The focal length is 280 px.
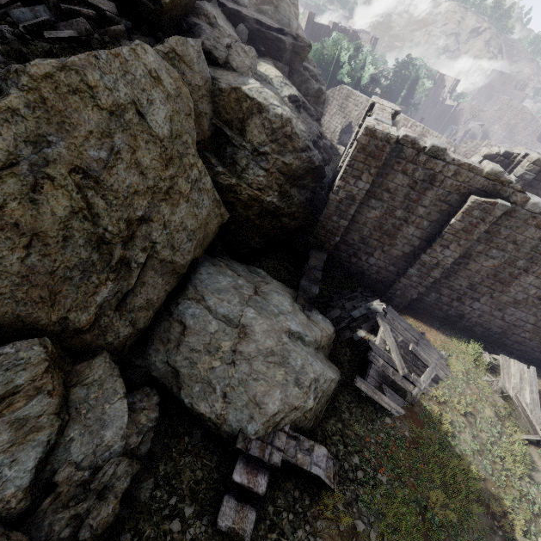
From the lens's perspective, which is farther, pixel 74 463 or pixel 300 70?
pixel 300 70

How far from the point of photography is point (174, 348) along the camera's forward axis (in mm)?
8549

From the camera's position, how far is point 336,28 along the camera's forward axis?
4530 cm

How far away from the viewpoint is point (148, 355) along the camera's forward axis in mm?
8491

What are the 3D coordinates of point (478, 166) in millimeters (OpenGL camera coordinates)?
(7884, 3938, -10366)

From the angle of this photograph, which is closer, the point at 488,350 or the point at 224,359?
the point at 224,359

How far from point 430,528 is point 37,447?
10.2 m

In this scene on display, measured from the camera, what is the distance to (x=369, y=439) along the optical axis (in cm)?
919

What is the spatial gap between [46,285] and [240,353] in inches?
200

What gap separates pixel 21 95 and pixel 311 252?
1126cm

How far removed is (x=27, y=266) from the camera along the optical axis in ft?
18.4

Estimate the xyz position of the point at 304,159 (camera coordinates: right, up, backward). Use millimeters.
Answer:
(1519, 4888, -12104)

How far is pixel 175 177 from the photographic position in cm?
857

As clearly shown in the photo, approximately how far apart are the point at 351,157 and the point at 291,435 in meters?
10.2

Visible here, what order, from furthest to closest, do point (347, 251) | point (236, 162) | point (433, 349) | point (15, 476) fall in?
point (347, 251) > point (433, 349) > point (236, 162) > point (15, 476)

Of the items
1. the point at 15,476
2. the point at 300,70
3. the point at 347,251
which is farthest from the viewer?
the point at 300,70

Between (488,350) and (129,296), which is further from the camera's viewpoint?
(488,350)

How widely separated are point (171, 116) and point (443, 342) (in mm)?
15416

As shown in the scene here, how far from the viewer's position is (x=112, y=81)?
6577 millimetres

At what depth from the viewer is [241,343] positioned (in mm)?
8522

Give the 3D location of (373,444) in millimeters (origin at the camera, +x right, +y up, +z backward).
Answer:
(3412, -5743, -9102)

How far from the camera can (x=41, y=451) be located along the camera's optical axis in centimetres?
540

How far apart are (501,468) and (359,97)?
3386 centimetres
